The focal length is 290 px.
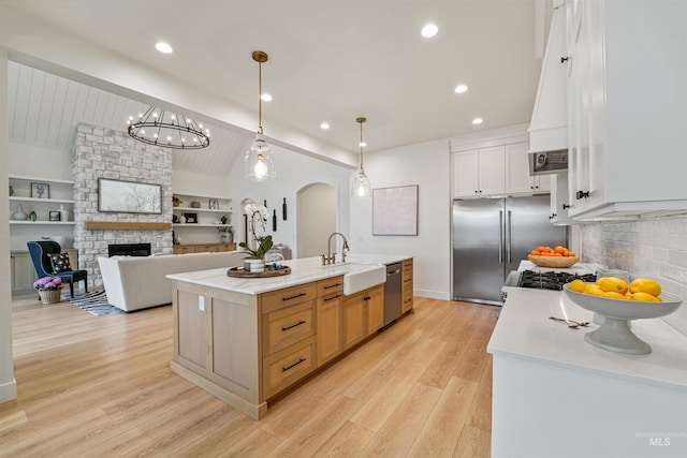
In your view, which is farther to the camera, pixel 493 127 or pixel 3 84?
pixel 493 127

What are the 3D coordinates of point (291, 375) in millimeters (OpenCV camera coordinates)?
(-387, 1092, 2172)

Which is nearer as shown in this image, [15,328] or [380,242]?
[15,328]

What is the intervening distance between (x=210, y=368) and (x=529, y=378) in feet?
6.96

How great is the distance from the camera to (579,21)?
115 cm

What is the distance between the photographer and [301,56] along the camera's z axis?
103 inches

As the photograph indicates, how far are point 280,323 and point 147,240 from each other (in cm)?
643

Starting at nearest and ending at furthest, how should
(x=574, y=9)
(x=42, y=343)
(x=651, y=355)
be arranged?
(x=651, y=355) → (x=574, y=9) → (x=42, y=343)

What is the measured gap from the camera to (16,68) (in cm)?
480

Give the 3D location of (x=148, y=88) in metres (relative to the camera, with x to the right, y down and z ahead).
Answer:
(-1.82, -1.31, 2.73)

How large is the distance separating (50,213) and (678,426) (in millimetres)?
8515

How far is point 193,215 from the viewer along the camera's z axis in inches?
332

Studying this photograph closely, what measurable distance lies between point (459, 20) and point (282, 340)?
271cm

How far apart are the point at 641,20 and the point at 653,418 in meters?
1.07

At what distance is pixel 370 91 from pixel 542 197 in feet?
9.60

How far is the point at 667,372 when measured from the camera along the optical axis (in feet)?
2.69

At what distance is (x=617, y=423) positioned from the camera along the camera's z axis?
2.75ft

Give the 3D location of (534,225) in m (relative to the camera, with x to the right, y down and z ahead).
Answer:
(2.78, -0.05, 4.27)

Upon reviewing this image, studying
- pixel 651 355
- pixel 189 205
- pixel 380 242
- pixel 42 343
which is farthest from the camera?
pixel 189 205

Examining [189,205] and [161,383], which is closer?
[161,383]

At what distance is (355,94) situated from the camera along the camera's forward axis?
11.1 ft

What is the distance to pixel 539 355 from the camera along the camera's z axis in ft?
3.10

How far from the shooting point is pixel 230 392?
208 cm
